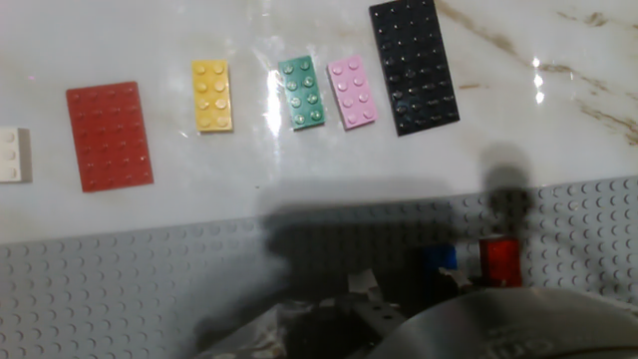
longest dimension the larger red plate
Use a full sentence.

Taking its longest dimension, the larger red plate measures about 4.8 cm.

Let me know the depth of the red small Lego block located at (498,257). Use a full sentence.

The camera is separated from the red small Lego block located at (498,257) by 22.5 cm.

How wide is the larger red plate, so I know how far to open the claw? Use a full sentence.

In reality, the larger red plate is 3.2 cm wide.

